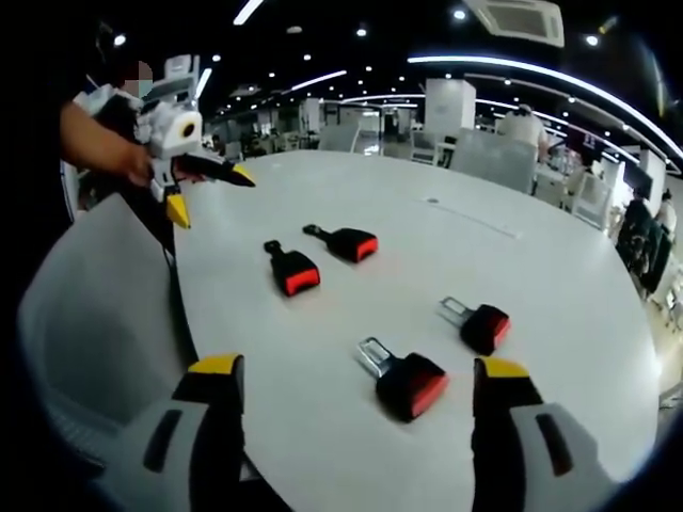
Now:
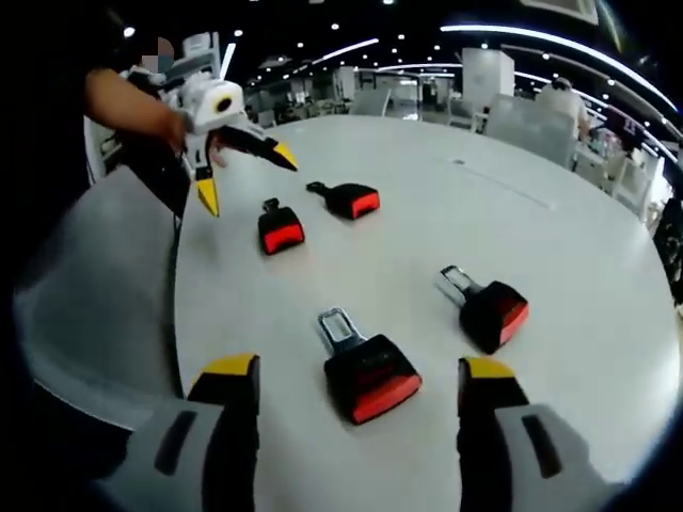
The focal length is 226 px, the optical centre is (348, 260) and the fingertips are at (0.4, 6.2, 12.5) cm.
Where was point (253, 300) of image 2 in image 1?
[287, 337]
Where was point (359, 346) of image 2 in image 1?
[400, 362]
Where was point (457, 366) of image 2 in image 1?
[472, 366]
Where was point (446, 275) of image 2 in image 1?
[445, 304]
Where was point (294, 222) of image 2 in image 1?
[310, 267]
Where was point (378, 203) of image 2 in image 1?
[377, 246]
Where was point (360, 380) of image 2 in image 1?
[410, 386]
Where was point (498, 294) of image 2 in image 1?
[487, 314]
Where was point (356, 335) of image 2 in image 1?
[393, 356]
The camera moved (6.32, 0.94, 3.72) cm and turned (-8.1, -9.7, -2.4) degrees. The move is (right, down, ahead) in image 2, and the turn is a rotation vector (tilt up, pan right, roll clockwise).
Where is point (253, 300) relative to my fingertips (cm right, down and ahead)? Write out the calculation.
In image 1: (287, 337)
Lens distortion: small
Corrected for the turn = (287, 337) rotated by (8.1, 9.7, 2.4) degrees = (326, 299)
Disparity in x = 326 - 253 = 73 px
Pixels from centre = 326 - 348 = -22 px
Depth = (focal length * move right - pixels from centre * move ahead) / disparity = (226 * 6.32 - (-22) * 3.72) / 73 = (1428.32 - (-81.84)) / 73 = 1510.16 / 73 = 20.7 cm
Right of the camera ≈ -9.4 cm
Down from the camera ≈ 3.9 cm
From the fingertips = (right, down, depth) - fingertips = (-9.4, 3.9, 20.7) - (0.4, 6.2, 12.5) = (-9.8, -2.3, 8.2) cm
If I closed now, would that point be between the fingertips? no
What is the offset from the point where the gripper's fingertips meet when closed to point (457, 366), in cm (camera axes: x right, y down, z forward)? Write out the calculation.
In image 1: (472, 366)
Lens distortion: too large to triangulate
Depth ≈ 14.1 cm
Right of the camera ≈ 8.1 cm
Down from the camera ≈ 7.9 cm
From the fingertips = (right, down, depth) - fingertips = (8.1, 7.9, 14.1) - (0.4, 6.2, 12.5) = (7.7, 1.7, 1.6) cm
If I closed now, would that point be between the fingertips? no
